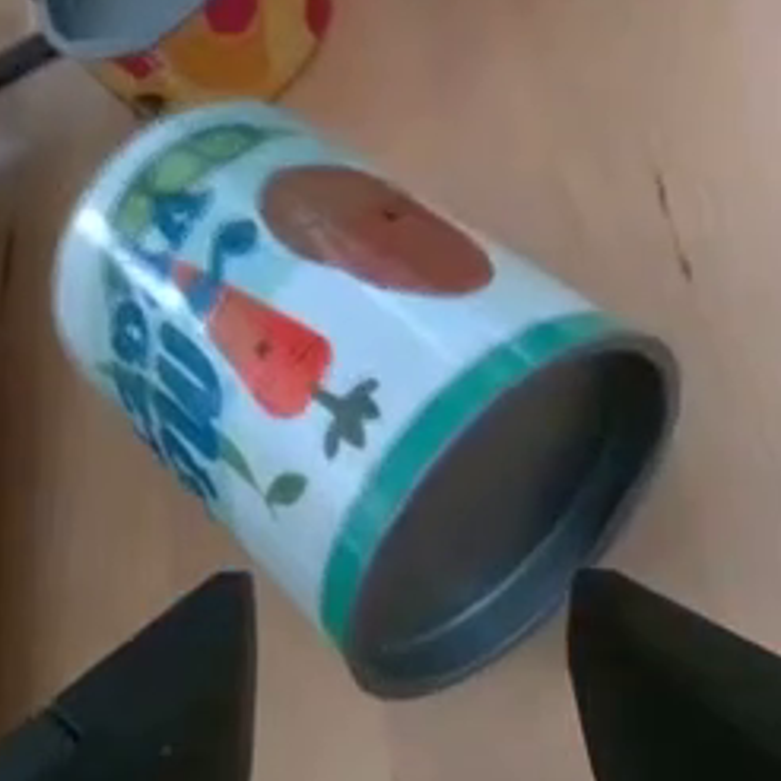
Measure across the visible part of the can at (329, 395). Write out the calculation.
Real size ≈ 5.4 cm
Edges: (242, 537), (440, 215)
Apparent size = √((440 - 242)² + (537 - 215)²) = 378 px
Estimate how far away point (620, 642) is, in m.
0.093
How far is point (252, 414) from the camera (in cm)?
14.0
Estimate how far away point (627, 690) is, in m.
0.092
